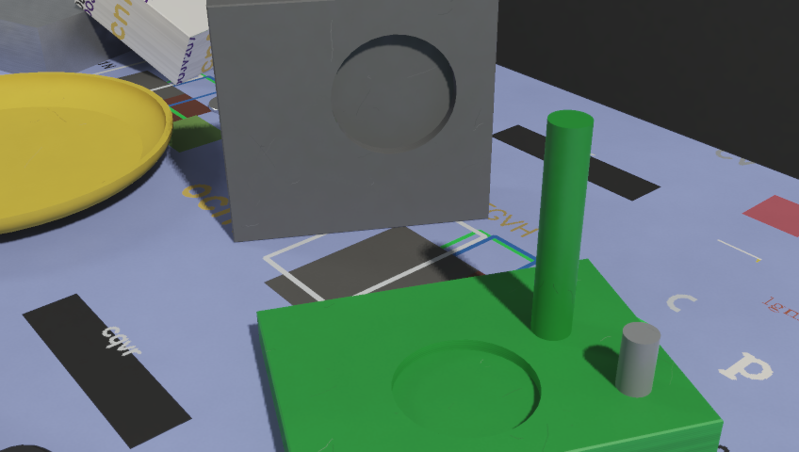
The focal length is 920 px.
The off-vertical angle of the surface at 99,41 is 0°.
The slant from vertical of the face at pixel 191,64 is 27°.
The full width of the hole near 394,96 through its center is 1.8 inches.
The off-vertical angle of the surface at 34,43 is 0°.
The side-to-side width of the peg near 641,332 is 0.4 inches.
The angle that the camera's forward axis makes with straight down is 60°.
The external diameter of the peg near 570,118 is 0.5 inches.
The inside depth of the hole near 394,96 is 0.2 inches.
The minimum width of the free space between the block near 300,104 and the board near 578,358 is 2.1 inches.
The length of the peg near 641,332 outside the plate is 0.7 inches.
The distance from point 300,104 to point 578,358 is 5.1 inches.
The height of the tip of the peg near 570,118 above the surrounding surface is 2.7 inches.
